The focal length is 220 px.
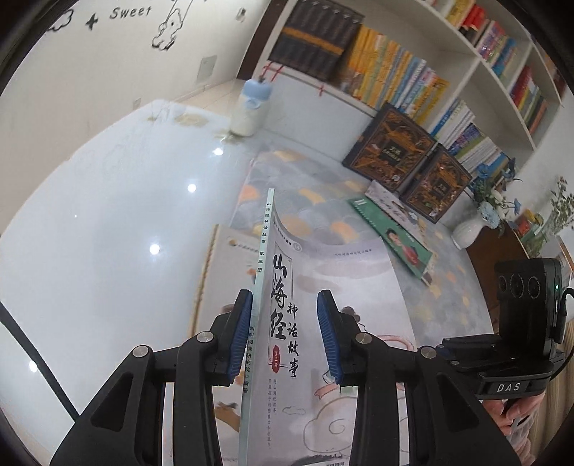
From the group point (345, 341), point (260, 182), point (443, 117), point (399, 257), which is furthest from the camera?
point (443, 117)

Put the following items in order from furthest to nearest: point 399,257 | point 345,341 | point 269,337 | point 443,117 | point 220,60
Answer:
point 220,60 → point 443,117 → point 399,257 → point 269,337 → point 345,341

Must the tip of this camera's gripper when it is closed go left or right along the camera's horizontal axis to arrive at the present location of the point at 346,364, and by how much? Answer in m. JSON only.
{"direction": "right", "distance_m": 0.023}

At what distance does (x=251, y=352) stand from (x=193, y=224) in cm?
21.1

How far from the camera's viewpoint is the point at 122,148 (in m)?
0.305

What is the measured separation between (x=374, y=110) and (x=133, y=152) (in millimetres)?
576

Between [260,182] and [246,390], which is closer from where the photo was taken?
[246,390]

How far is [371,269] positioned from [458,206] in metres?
0.755

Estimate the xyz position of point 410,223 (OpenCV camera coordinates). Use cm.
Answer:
(33.9, -4.2, 52.6)

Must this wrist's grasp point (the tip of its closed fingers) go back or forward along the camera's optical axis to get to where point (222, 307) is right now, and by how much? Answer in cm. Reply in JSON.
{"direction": "forward", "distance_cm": 3.6}

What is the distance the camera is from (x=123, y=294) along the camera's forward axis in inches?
7.11

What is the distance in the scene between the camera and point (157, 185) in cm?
28.8

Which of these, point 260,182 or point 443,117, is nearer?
point 260,182

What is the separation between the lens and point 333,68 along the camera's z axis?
1.406 feet

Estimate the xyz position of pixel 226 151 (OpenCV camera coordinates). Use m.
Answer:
(-0.118, -0.178, 0.413)

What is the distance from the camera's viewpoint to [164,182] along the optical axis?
0.297 meters

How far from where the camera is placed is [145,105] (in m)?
0.430

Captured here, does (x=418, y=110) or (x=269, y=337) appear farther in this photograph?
(x=418, y=110)

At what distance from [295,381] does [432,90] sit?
75.6cm

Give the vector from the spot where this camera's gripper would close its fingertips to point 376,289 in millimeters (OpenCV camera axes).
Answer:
(90, 15, 69)

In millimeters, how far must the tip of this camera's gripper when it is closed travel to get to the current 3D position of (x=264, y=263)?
25

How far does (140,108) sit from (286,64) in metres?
0.396

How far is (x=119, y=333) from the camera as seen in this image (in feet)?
0.508

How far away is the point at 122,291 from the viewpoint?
0.182m

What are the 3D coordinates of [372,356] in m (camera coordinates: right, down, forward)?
(0.032, 0.043, 0.067)

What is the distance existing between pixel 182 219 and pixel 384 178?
0.577 m

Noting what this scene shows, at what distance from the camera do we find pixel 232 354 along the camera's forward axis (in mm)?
75
